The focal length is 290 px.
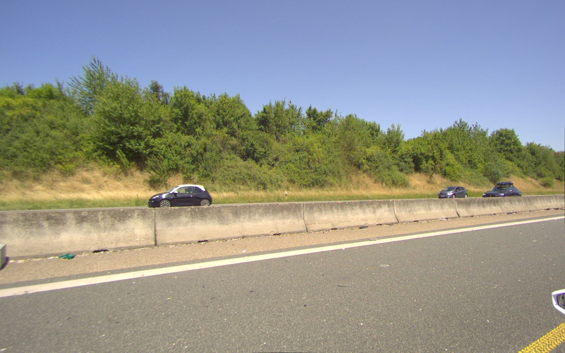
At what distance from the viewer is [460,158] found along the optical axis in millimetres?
60305

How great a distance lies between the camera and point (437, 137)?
56.5 m

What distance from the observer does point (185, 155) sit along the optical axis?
29.5m

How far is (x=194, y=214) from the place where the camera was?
684 centimetres

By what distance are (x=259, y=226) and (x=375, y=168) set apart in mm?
38978

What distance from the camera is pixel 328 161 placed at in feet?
125

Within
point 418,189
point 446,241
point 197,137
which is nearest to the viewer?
point 446,241

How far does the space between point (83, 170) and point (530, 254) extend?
29.1 meters

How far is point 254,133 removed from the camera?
34.9 m

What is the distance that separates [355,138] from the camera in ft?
137

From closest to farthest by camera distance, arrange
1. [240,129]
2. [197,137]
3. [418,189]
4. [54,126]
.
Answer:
[54,126] → [197,137] → [240,129] → [418,189]

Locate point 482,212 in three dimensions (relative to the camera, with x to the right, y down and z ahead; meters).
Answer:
(9.30, 1.53, 13.62)

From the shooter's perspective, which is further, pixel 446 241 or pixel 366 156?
pixel 366 156

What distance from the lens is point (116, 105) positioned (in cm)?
2575

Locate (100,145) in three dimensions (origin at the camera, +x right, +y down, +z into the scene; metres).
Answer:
(-16.92, -2.90, 26.61)

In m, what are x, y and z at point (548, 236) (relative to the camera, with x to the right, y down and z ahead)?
(7.16, 1.51, 7.85)

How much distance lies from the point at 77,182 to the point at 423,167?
50.4m

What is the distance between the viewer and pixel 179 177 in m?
27.7

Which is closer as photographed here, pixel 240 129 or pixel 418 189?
pixel 240 129

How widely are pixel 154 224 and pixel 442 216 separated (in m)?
10.9

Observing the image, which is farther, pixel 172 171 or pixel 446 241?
pixel 172 171

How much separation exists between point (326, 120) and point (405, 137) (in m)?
20.3

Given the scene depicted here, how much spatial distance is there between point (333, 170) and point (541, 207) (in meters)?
23.2
